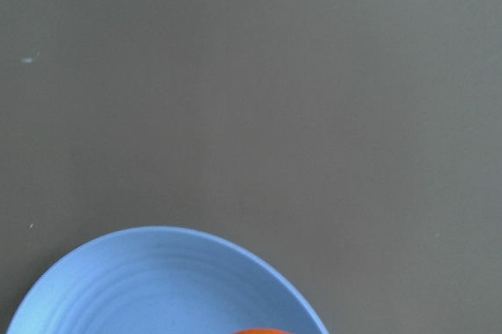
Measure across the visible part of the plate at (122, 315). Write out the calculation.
True size ≈ 18.7 cm
Opposite edges: (18, 309), (312, 309)
Size in the image = 312 - 18 = 294 px
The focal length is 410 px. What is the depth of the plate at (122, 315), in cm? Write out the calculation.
Distance from the camera = focal length × true size / size in the image = 410 × 18.7 / 294 = 26.1 cm
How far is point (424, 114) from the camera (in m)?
0.259
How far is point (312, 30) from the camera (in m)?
0.276
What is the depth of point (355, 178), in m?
0.265
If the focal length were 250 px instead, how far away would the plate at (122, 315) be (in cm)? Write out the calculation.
Distance from the camera = focal length × true size / size in the image = 250 × 18.7 / 294 = 15.9 cm
